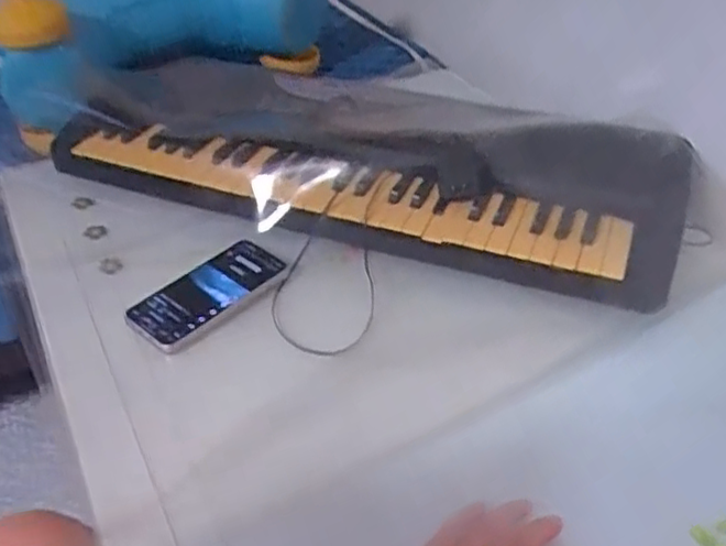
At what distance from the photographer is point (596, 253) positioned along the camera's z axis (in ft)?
2.36

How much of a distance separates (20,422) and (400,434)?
0.85m

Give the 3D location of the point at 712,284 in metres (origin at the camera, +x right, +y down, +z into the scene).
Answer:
(0.364, 0.012, 0.745)

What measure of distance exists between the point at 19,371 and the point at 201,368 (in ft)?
2.07

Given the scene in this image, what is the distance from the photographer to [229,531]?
0.52 m

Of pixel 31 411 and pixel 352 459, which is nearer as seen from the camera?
pixel 352 459

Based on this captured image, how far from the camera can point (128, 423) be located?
1.981 ft

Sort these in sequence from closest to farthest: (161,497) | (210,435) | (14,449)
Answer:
(161,497)
(210,435)
(14,449)

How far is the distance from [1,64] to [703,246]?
0.93m

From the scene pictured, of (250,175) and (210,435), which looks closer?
(210,435)

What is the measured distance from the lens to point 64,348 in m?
0.66

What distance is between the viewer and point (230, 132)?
86.8 centimetres

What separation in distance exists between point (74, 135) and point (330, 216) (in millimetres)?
386

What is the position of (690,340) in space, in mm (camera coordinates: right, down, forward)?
(296, 61, 647)

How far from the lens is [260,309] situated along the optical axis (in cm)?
72.7

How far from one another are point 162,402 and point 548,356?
34.7 centimetres

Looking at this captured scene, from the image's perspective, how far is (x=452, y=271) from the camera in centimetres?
73.6

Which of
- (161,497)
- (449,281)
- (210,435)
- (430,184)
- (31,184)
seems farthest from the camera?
(31,184)

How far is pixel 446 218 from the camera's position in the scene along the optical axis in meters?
0.79

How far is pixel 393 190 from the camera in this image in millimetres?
815

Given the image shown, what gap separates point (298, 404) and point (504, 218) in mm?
314

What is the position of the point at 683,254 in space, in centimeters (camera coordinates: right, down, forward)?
(33.3, -1.9, 74.1)

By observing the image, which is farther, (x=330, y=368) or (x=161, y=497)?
(x=330, y=368)
